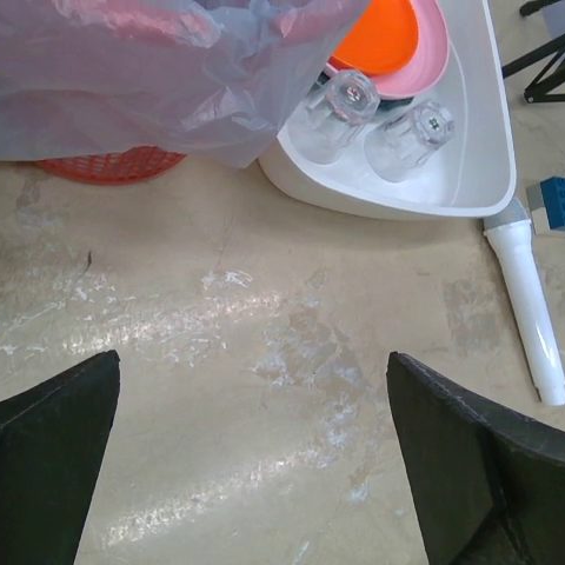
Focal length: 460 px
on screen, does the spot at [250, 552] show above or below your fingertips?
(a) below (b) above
(a)
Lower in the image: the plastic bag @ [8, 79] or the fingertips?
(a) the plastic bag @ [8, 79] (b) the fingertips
(b)
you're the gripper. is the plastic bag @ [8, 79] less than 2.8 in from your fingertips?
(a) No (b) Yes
(a)
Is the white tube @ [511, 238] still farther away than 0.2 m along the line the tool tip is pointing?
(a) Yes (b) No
(a)
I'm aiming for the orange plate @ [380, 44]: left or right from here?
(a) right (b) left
(a)
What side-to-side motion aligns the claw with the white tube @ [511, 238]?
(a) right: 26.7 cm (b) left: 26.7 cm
(a)
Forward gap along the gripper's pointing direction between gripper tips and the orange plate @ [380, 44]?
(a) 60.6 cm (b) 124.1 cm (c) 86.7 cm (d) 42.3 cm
(d)
